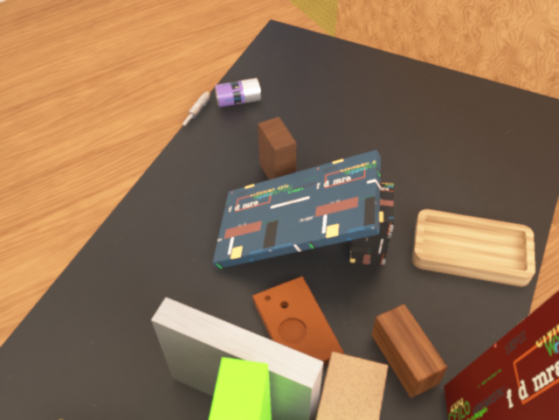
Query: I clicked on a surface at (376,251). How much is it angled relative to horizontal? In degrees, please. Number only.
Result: 90
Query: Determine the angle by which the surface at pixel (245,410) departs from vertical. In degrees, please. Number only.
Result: 90
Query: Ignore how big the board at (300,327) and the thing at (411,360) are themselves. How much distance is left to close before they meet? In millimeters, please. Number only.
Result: 32
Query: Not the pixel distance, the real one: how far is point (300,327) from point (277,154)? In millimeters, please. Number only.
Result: 171
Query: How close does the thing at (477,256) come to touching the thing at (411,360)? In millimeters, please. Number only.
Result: 64
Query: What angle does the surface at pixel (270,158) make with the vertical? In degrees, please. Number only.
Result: 0
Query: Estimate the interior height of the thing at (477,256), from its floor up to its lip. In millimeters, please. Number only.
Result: 9
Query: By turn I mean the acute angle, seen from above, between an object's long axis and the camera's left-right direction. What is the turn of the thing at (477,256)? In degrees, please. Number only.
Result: 13
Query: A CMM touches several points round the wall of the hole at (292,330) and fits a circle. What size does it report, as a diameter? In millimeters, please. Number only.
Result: 25
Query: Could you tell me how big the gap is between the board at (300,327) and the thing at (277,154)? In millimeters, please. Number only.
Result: 114
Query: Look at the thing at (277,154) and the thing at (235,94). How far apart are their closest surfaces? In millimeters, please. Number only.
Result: 90
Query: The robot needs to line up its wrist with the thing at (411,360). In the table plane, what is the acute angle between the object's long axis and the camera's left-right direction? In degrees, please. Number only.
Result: 65
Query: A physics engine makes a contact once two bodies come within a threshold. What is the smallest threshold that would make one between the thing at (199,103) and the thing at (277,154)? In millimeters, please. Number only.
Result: 103
